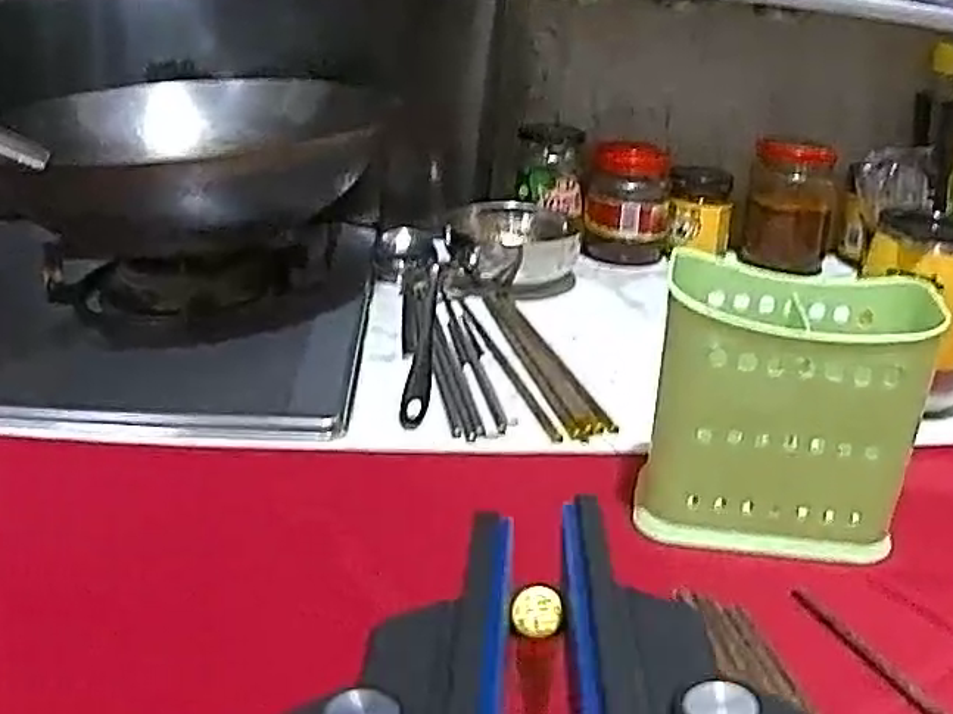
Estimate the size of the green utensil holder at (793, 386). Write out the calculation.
True size ≈ 15.2 cm
Edge pixels: (769, 553), (812, 278)
Size in the image = √((812 - 769)² + (553 - 278)²) = 278 px
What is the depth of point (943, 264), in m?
0.572
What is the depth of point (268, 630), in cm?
37.4
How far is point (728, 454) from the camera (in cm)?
44.0
